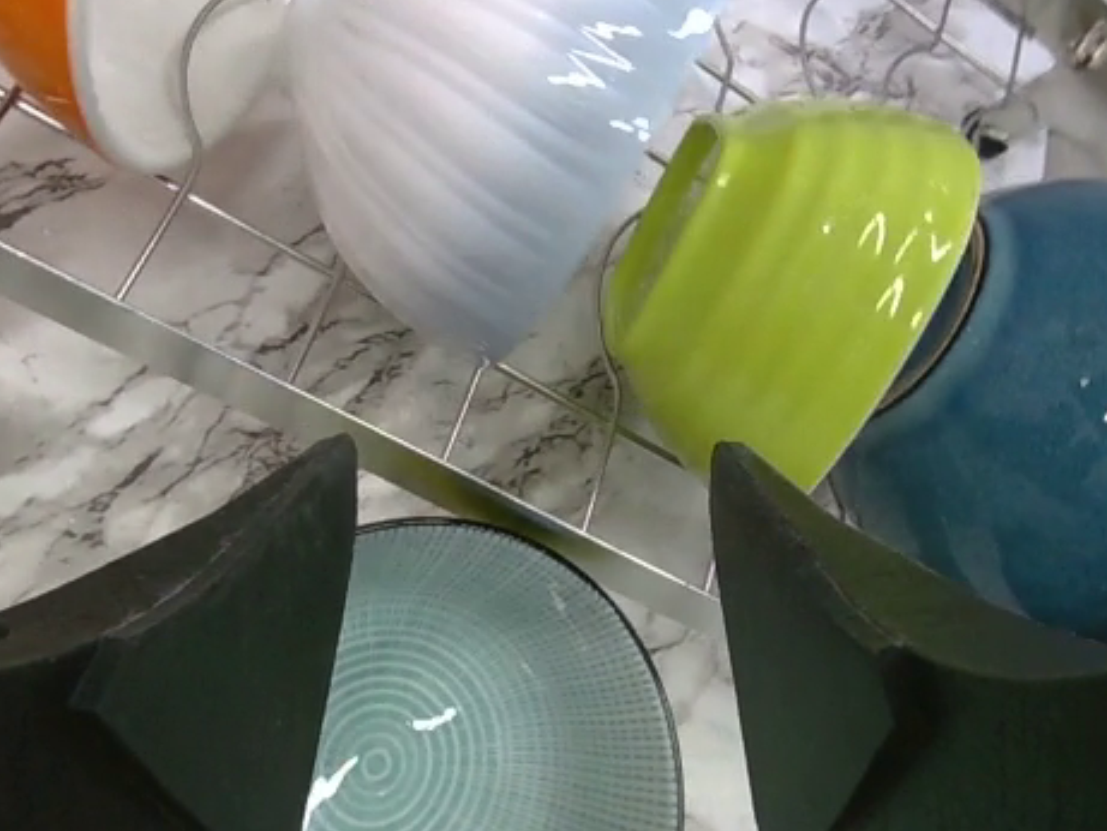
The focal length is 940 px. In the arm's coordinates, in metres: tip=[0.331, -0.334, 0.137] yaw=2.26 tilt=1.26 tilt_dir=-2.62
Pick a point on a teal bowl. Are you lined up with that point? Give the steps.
Teal bowl: at (500, 740)
Spot straight below the gripper: (424, 513)
Gap right in the picture: about 0.034 m
Gap up in the picture: about -0.046 m
Picture right, in the arm's axes = (cos(yaw), sin(yaw)) = (cos(2.26), sin(2.26)) = (-0.636, 0.772)
Picture up, in the arm's axes = (-sin(yaw), cos(yaw)) = (-0.772, -0.636)
Move = gap right * picture right + gap up * picture up = 0.034 * (-0.636, 0.772) + (-0.046) * (-0.772, -0.636) = (0.014, 0.056) m
Goal = tip + move = (0.331, -0.334) + (0.014, 0.056) = (0.345, -0.278) m
Distance to move = sqrt(0.014^2 + 0.056^2) = 0.058 m
Lined up (within 0.02 m)? 0.058 >= 0.02, so no
